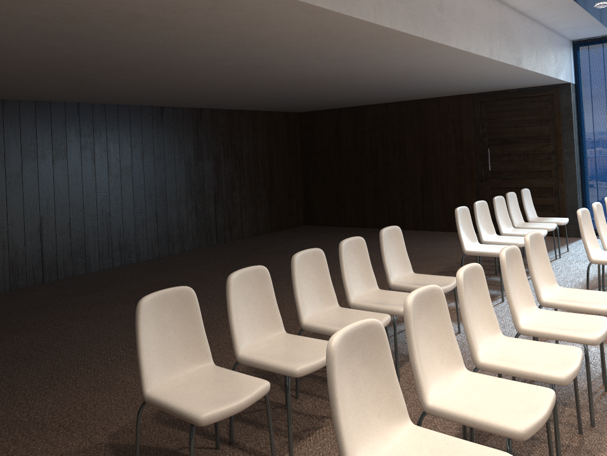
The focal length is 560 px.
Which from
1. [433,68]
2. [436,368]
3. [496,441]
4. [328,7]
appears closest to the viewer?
[436,368]

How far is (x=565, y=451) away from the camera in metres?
3.00

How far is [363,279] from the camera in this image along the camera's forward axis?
4378 millimetres

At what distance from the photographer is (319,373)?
4126 mm

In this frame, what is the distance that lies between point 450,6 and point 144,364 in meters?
3.99

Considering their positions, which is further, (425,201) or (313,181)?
(313,181)

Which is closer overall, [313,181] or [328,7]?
[328,7]

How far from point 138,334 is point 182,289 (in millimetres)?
328

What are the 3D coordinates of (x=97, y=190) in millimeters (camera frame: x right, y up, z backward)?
(-3036, 556, -8196)

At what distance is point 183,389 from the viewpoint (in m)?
2.82

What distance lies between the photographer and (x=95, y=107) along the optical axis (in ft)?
26.4

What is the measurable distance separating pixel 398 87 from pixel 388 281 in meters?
4.26

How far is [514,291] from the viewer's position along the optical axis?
361cm

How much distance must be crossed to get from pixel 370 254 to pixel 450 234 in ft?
7.23

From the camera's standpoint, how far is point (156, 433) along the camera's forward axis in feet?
11.1

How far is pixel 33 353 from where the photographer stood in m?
4.86

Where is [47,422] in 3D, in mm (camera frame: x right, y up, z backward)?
(-1565, -1170, -3598)

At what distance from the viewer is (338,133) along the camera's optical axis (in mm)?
11380

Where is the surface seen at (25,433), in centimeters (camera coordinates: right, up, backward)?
(-164, -119, -348)

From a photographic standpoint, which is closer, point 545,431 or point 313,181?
point 545,431

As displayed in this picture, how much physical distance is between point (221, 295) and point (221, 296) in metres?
0.06

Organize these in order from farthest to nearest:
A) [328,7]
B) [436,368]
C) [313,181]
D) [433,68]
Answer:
[313,181]
[433,68]
[328,7]
[436,368]

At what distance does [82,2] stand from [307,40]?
1.89 metres
